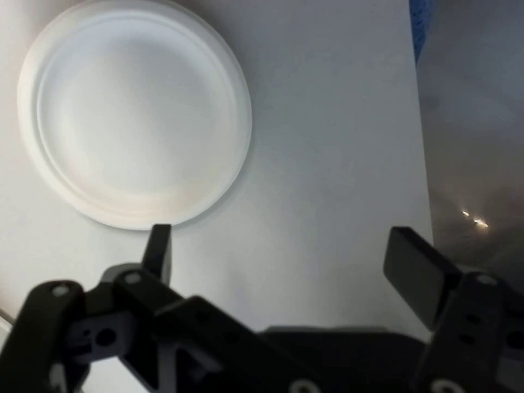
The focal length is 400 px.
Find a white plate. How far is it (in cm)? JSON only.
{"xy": [136, 104], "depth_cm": 26.6}
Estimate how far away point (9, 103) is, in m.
0.271
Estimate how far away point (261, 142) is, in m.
0.276
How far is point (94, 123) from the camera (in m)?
0.271
